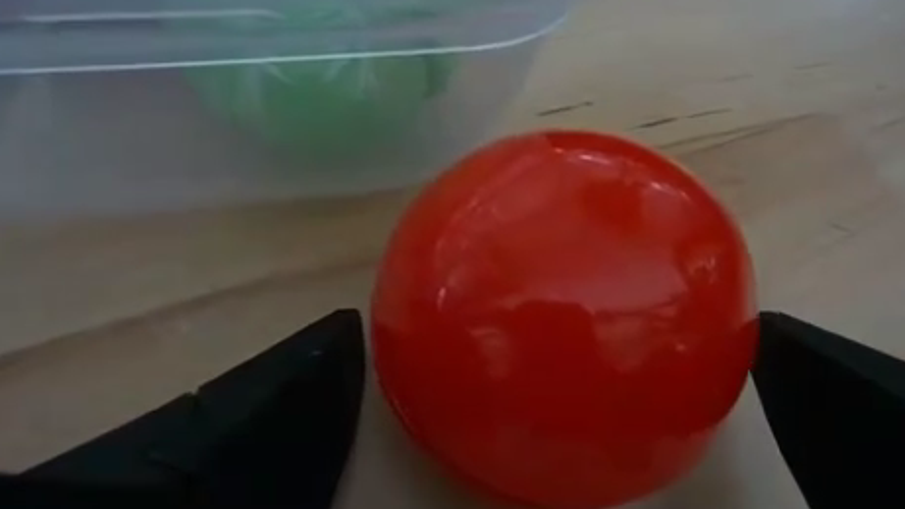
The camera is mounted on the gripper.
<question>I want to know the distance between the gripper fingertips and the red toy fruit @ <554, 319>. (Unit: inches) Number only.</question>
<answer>1.2</answer>
